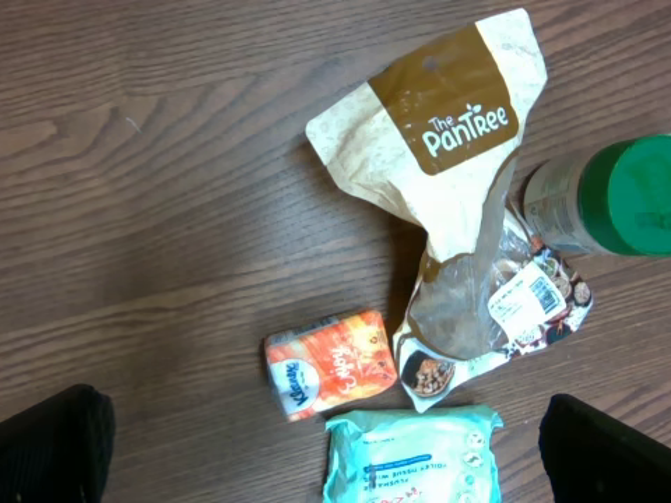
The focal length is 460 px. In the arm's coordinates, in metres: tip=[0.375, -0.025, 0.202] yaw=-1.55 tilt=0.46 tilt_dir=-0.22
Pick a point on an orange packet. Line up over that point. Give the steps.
Orange packet: pixel (329, 361)
Where the gripper would land: (285, 298)
Offset right in the image ≈ 0.027 m
Offset up in the image ≈ -0.037 m
Image right, in the arm's axes = (cos(yaw), sin(yaw)) = (cos(-1.55), sin(-1.55)) = (0.021, -1.000)
Image up, in the arm's axes = (-sin(yaw), cos(yaw)) = (1.000, 0.021)
Move = offset right × image right + offset up × image up = 0.027 × (0.021, -1.000) + (-0.037) × (1.000, 0.021) = (-0.036, -0.028) m
Target = tip + move = (0.375, -0.025) + (-0.036, -0.028) = (0.339, -0.053) m
Distance to move = √((-0.036)² + (-0.028)²) = 0.046 m
Lined up to begin with (within 0.02 m)? 0.046 ≥ 0.02, so no
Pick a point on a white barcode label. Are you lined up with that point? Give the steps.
White barcode label: pixel (527, 301)
Where the gripper would land: (285, 298)
Offset right in the image ≈ 0.156 m
Offset up in the image ≈ 0.001 m
Image right, in the arm's axes = (cos(yaw), sin(yaw)) = (cos(-1.55), sin(-1.55)) = (0.021, -1.000)
Image up, in the arm's axes = (-sin(yaw), cos(yaw)) = (1.000, 0.021)
Move = offset right × image right + offset up × image up = 0.156 × (0.021, -1.000) + 0.001 × (1.000, 0.021) = (0.004, -0.156) m
Target = tip + move = (0.375, -0.025) + (0.004, -0.156) = (0.379, -0.181) m
Distance to move = √(0.004² + (-0.156)²) = 0.156 m
Lined up (within 0.02 m)? 0.156 ≥ 0.02, so no
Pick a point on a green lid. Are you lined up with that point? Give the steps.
Green lid: pixel (649, 179)
Where the gripper would land: (285, 298)
Offset right in the image ≈ 0.192 m
Offset up in the image ≈ 0.072 m
Image right, in the arm's axes = (cos(yaw), sin(yaw)) = (cos(-1.55), sin(-1.55)) = (0.021, -1.000)
Image up, in the arm's axes = (-sin(yaw), cos(yaw)) = (1.000, 0.021)
Move = offset right × image right + offset up × image up = 0.192 × (0.021, -1.000) + 0.072 × (1.000, 0.021) = (0.076, -0.190) m
Target = tip + move = (0.375, -0.025) + (0.076, -0.190) = (0.451, -0.215) m
Distance to move = √(0.076² + (-0.190)²) = 0.205 m
Lined up (within 0.02 m)? 0.205 ≥ 0.02, so no
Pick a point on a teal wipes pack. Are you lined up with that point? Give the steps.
Teal wipes pack: pixel (407, 456)
Where the gripper would land: (285, 298)
Offset right in the image ≈ 0.079 m
Offset up in the image ≈ -0.101 m
Image right, in the arm's axes = (cos(yaw), sin(yaw)) = (cos(-1.55), sin(-1.55)) = (0.021, -1.000)
Image up, in the arm's axes = (-sin(yaw), cos(yaw)) = (1.000, 0.021)
Move = offset right × image right + offset up × image up = 0.079 × (0.021, -1.000) + (-0.101) × (1.000, 0.021) = (-0.099, -0.081) m
Target = tip + move = (0.375, -0.025) + (-0.099, -0.081) = (0.276, -0.106) m
Distance to move = √((-0.099)² + (-0.081)²) = 0.128 m
Lined up (within 0.02 m)? 0.128 ≥ 0.02, so no
